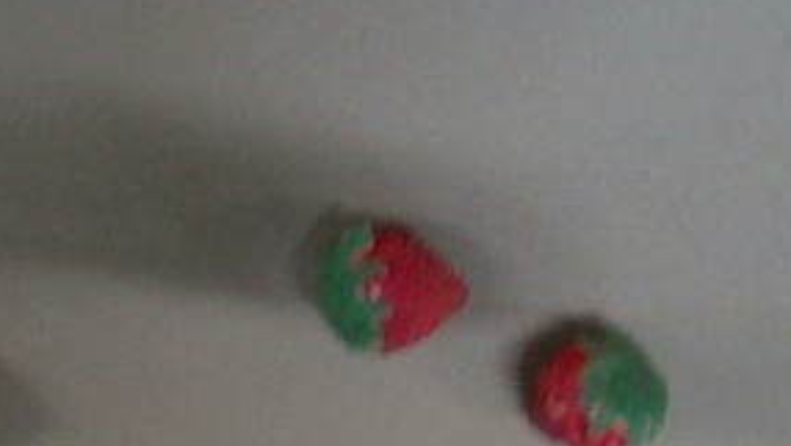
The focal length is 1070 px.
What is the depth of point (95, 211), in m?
0.261
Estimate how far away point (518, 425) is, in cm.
28.9
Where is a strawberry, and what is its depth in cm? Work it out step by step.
Pixel: (391, 289)
Edge pixels: (334, 241), (428, 335)
Span in pixels = √((428 - 334)² + (335 - 241)²) = 133 px
Real span ≈ 3.2 cm
Depth = focal length · real span / span in pixels = 1070 · 3.2 / 133 = 25.7 cm
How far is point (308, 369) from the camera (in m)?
0.282
